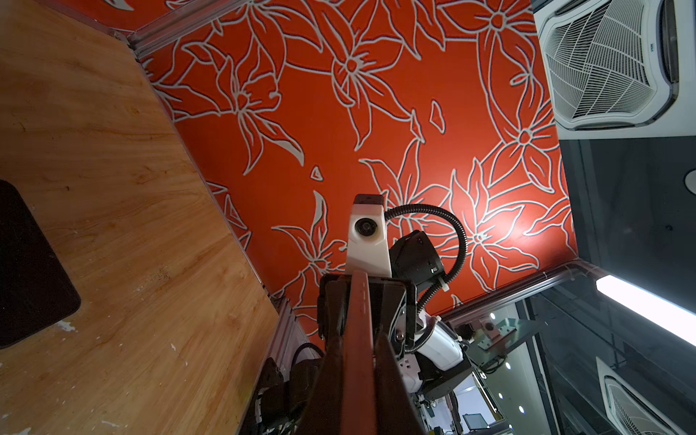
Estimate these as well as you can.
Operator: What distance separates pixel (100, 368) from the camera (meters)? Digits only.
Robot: 0.279
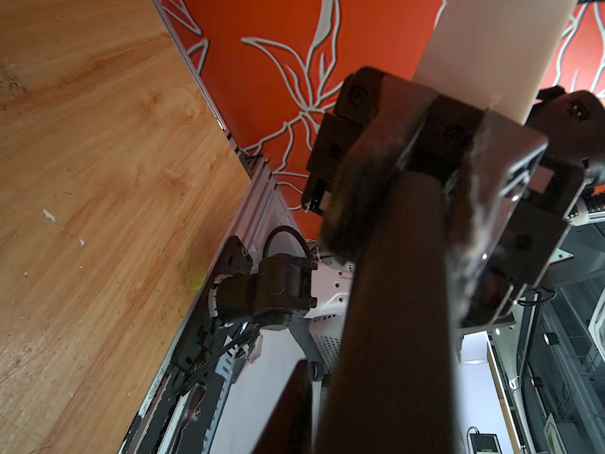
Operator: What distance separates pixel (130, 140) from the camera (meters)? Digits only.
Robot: 0.366
